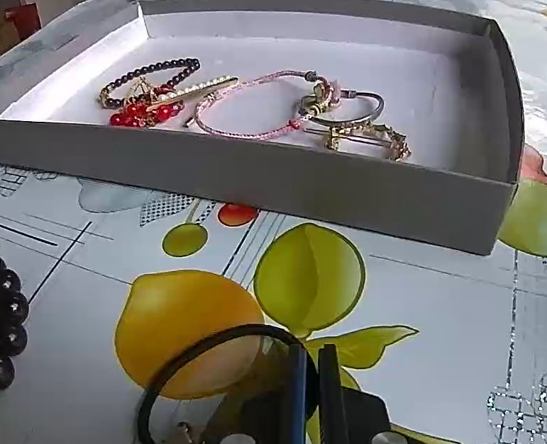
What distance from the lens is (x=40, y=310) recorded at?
164 millimetres

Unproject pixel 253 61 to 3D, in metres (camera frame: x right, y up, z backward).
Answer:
(-0.015, 0.115, -0.298)

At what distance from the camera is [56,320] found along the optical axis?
16.0 centimetres

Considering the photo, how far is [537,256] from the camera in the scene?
0.156 m

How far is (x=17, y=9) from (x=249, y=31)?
86.44 inches

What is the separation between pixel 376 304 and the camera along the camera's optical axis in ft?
0.494

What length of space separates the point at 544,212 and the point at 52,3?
267.7 cm

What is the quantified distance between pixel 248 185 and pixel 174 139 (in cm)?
3.7

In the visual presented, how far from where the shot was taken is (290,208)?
0.598ft

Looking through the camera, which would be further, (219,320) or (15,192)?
(15,192)

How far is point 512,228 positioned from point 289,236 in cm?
9.7

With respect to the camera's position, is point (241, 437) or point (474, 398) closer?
point (241, 437)

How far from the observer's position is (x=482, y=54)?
0.263m

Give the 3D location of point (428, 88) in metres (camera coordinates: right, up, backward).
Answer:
(0.095, 0.084, -0.251)

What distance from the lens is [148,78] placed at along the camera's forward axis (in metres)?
0.301

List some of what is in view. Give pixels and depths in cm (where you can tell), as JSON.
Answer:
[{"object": "grey tray", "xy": [257, 184], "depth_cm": 17.9}, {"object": "thin black cord bracelet", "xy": [200, 357]}]

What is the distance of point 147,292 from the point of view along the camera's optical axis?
0.166 meters

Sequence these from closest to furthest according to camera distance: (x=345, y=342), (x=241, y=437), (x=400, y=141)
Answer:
(x=241, y=437) < (x=345, y=342) < (x=400, y=141)
